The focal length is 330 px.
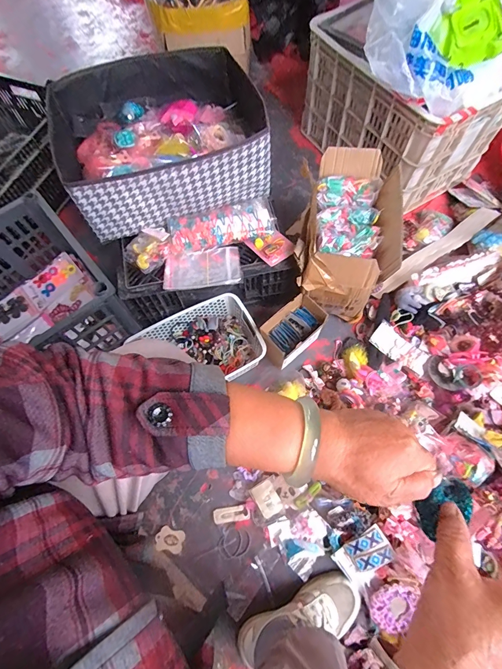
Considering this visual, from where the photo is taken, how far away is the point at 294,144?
3.798 ft

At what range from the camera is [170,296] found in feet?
2.55

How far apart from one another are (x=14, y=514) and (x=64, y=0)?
2228mm

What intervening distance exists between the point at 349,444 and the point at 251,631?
0.59 meters

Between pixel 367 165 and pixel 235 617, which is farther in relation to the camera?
pixel 367 165

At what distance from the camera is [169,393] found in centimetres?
26.4

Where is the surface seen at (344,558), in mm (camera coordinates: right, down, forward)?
(182, 433, 644)

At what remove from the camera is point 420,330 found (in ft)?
2.78

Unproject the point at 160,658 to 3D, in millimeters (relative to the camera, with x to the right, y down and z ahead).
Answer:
(-59, 213, 219)

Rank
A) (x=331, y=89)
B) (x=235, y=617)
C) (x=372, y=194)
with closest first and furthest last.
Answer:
(x=235, y=617)
(x=372, y=194)
(x=331, y=89)

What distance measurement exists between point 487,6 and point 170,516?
124.2 centimetres

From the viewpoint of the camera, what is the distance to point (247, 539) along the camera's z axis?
0.70 m

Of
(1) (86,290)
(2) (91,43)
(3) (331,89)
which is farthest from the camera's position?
(2) (91,43)

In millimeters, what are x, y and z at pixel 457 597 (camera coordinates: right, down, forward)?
(131, 167, 211)

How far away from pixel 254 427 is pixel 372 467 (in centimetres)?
9.5

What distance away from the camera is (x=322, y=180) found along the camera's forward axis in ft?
2.57

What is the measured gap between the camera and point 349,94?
2.927 feet

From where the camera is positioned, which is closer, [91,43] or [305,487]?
[305,487]

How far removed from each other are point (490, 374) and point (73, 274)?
101.7 cm

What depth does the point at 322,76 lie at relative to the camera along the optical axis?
948 mm

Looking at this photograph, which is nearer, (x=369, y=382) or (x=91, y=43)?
(x=369, y=382)

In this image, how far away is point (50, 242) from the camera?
0.84m

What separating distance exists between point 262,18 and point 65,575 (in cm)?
149.2
